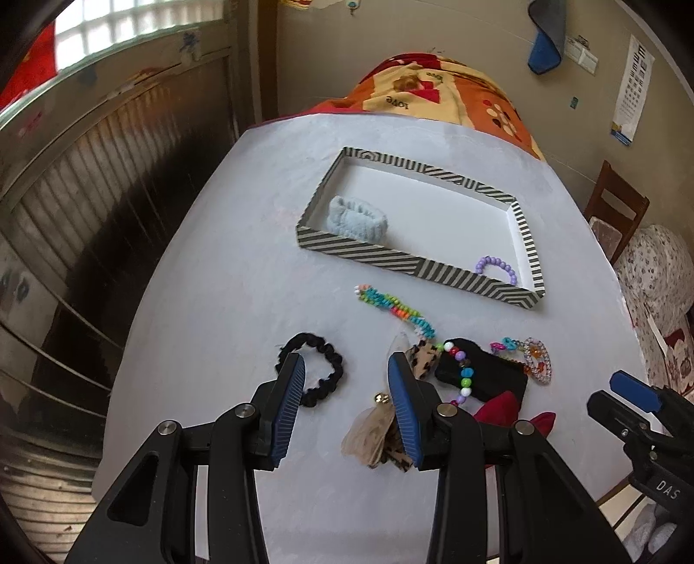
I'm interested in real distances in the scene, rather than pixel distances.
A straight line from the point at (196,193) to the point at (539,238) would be 729 millimetres long.
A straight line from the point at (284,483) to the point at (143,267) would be 427 millimetres long.
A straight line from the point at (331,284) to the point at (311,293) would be 25 millimetres long.
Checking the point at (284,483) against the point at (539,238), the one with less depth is the point at (284,483).
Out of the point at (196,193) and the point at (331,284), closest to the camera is the point at (331,284).
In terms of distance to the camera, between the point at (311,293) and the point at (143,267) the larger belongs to the point at (143,267).
